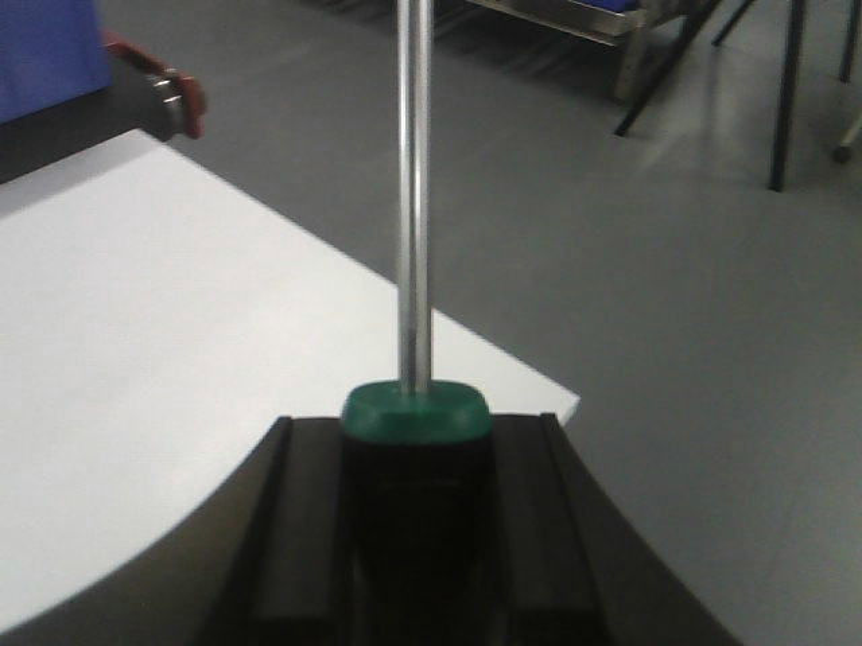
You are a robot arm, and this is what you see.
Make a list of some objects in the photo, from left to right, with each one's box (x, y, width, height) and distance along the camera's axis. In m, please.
blue box: [0, 0, 110, 122]; 0.811 m
red clamp: [102, 31, 104, 108]; 0.939 m

